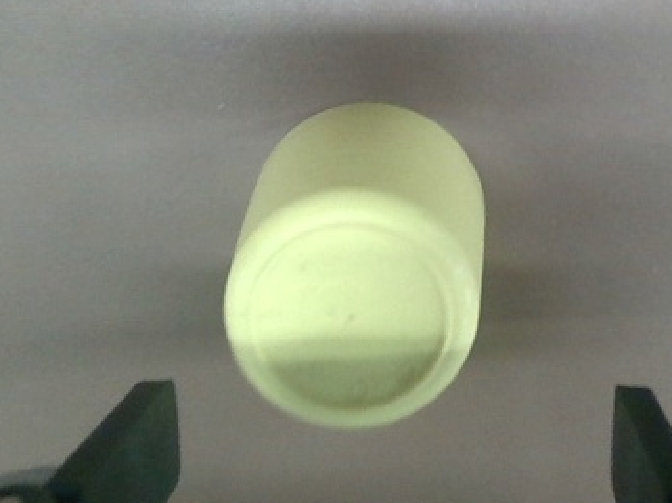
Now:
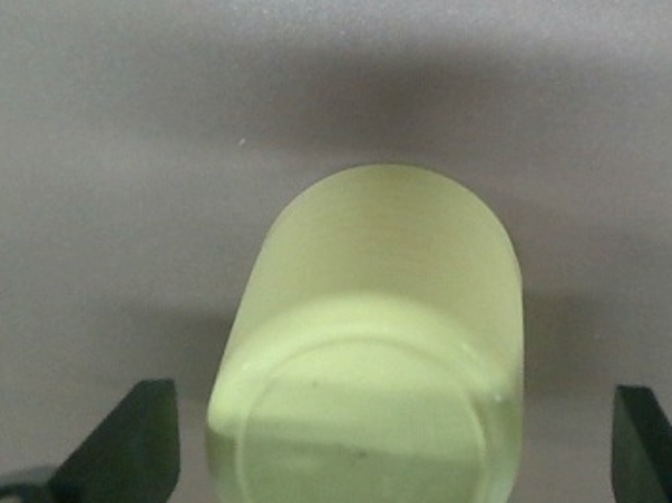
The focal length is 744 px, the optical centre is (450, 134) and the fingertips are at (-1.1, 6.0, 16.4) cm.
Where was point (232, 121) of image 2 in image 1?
[209, 90]
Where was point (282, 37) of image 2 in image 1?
[239, 10]
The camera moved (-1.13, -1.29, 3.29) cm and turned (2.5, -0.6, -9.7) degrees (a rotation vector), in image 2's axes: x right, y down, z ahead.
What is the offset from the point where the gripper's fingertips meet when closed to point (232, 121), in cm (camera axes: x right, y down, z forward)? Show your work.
In image 1: (209, 90)
Lens distortion: small
With the camera's turn undone = (209, 90) rotated by (-2.5, 0.6, 9.7) degrees = (226, 83)
Parallax in y = 83 - 121 = -38 px
Pixels from centre = 83 - 134 = -51 px
Depth = (focal length * move down - pixels from centre * move ahead) / parallax = (744 * (-1.29) - (-51) * 3.29) / (-38) = (-959.76 - (-167.79)) / (-38) = -791.97 / (-38) = 20.8 cm
Right of the camera = (x - centre x) * depth / focal length = (232 - 450) * 20.8 / 744 = -6.1 cm
Down from the camera = (y - centre y) * depth / focal length = (121 - 134) * 20.8 / 744 = -0.4 cm
Offset = (right, down, depth) - fingertips = (-6.1, -0.4, 20.8) - (-1.1, 6.0, 16.4) = (-5.0, -6.4, 4.4) cm
Between the fingers? no
